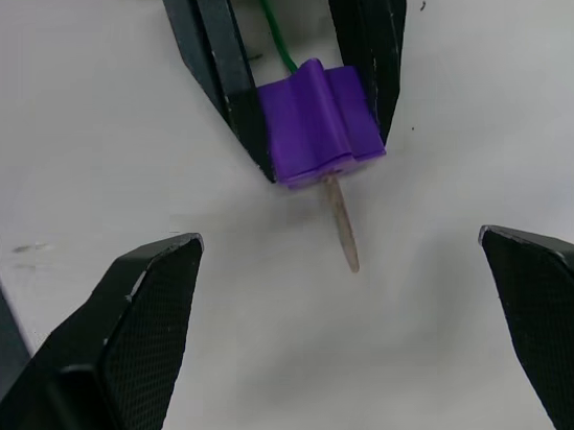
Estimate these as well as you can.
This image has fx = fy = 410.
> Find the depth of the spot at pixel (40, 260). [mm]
That's 126 mm.
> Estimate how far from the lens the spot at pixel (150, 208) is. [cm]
It's 12.8 cm away.
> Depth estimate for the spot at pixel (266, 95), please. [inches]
That's 4.5 in.
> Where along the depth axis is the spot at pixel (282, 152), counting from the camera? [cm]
It's about 11.4 cm away.
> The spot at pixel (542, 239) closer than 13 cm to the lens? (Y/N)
Y
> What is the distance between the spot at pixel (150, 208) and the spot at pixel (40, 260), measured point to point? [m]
That's roughly 0.036 m.
